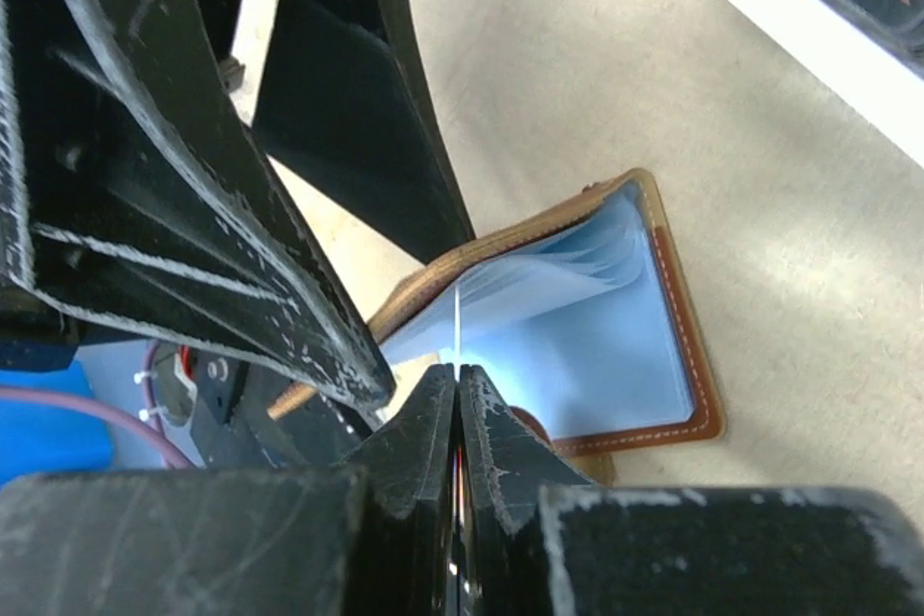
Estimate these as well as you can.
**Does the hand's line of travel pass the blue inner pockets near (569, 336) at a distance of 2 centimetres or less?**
nope

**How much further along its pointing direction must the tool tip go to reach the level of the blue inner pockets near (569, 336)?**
4.0 centimetres

